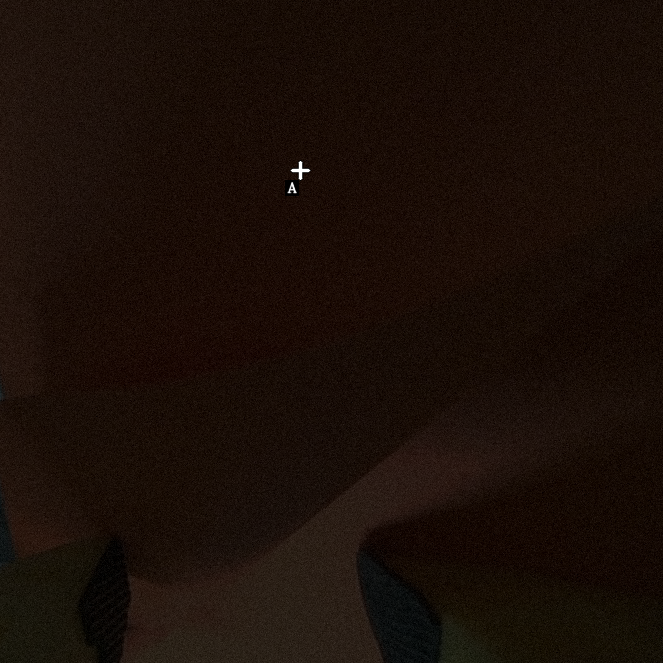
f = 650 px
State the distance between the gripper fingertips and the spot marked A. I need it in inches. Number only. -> 2.3
